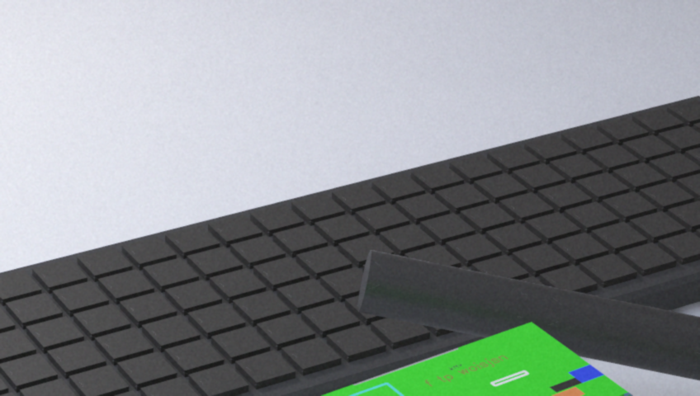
<question>Need depth of the surface at column 546, row 138 from the camera. [metres]</question>
<answer>1.027</answer>
<question>How far does the camera sit from the surface at column 152, row 345 in metres?</question>
<answer>0.878</answer>
<question>What's the camera depth reading for the keyboard located at column 310, row 252 in metres?</question>
<answer>0.935</answer>
<question>As seen in the photo, which lies farther from the camera: the surface at column 518, row 344 or the surface at column 290, row 382?</question>
<answer>surface at column 290, row 382</answer>
<question>Determine the distance from the keyboard located at column 310, row 252 to the surface at column 290, row 382. [metres]</question>
<answer>0.089</answer>
<question>Tell me if the surface at column 601, row 143 is nearer to the camera than 0.55 meters. Yes or no?</question>
<answer>no</answer>
